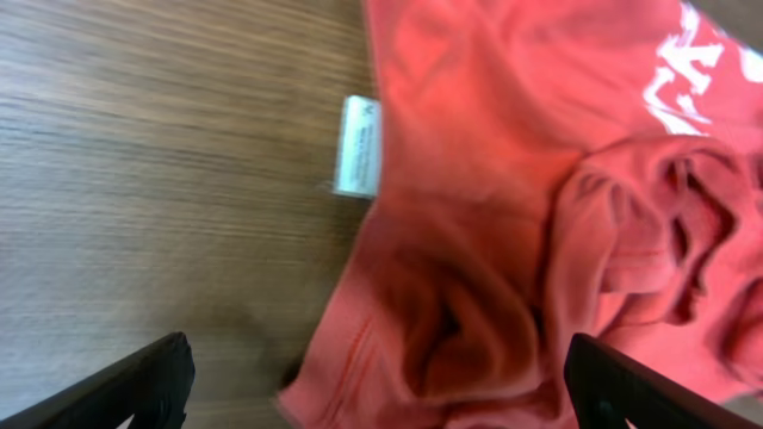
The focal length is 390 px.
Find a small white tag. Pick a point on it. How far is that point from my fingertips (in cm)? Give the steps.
Where the fingertips would meet: at (378, 352), depth ≈ 9.5 cm
Small white tag: at (359, 156), depth ≈ 13.7 cm
Ahead = object depth - fingertip depth = 13.7 - 9.5 = 4.2 cm
Right of the fingertips ≈ -0.7 cm
Down from the fingertips ≈ -5.4 cm
Straight-line distance = √(ahead² + right² + down²) = √(4.2² + (-0.7)² + (-5.4)²) = 6.9 cm
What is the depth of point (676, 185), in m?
0.169
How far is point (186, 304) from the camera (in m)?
0.121
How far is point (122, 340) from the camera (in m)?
0.115
